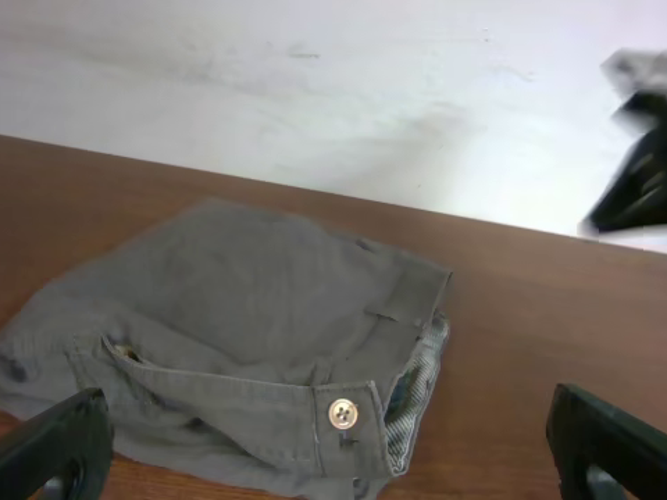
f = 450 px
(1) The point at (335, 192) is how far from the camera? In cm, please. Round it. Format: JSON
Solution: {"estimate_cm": 62}
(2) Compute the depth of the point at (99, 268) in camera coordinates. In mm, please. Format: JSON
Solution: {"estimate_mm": 337}
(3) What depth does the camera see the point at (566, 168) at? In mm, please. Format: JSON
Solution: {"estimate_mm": 603}
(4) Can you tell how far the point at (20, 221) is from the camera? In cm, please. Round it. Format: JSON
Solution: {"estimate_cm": 43}
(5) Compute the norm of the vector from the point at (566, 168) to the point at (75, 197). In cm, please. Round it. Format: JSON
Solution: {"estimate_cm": 60}
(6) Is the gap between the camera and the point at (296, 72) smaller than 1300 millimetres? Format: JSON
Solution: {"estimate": true}
